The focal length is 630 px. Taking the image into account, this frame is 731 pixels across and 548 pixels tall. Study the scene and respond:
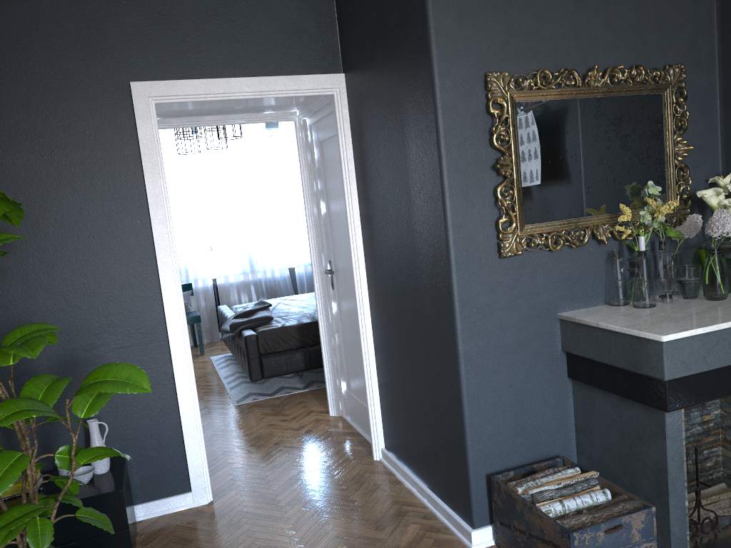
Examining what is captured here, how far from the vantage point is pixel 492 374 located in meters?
2.75

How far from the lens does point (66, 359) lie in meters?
3.23

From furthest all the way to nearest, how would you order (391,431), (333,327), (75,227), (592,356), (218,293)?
1. (218,293)
2. (333,327)
3. (391,431)
4. (75,227)
5. (592,356)

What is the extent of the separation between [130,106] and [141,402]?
5.05 feet

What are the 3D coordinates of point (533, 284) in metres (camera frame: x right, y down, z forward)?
(0.74, 0.00, 2.78)

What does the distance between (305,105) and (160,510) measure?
2632 mm

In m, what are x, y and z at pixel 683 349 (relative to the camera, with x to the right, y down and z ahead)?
(1.16, 0.24, 2.31)

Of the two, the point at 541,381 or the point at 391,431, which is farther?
the point at 391,431

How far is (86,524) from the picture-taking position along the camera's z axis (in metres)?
2.83

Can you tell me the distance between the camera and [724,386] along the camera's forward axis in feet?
7.94

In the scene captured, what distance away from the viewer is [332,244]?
172 inches

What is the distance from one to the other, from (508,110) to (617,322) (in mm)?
974

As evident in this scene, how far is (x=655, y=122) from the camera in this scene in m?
2.90

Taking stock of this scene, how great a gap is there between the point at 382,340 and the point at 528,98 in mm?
1548

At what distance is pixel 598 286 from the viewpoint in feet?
9.51

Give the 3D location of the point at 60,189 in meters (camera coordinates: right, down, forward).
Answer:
(-1.52, -0.47, 3.15)

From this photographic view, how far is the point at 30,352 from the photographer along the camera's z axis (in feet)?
6.65

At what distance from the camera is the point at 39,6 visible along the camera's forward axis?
120 inches

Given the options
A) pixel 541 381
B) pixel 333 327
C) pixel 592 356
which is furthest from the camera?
pixel 333 327

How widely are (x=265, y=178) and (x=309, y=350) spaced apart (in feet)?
10.6

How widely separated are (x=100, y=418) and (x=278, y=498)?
3.40 feet

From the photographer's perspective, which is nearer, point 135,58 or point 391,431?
point 135,58

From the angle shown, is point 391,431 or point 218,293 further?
point 218,293
